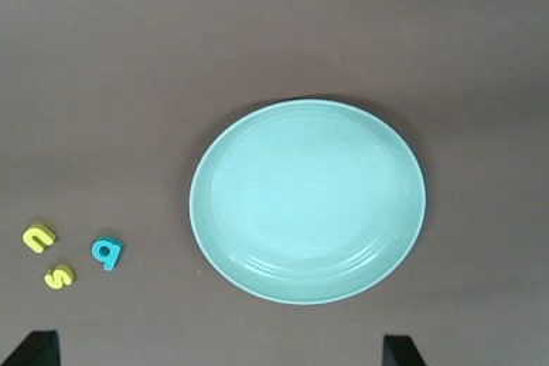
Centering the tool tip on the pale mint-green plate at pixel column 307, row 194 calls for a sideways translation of 53 millimeters right.
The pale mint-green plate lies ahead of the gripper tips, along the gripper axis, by 315 millimeters.
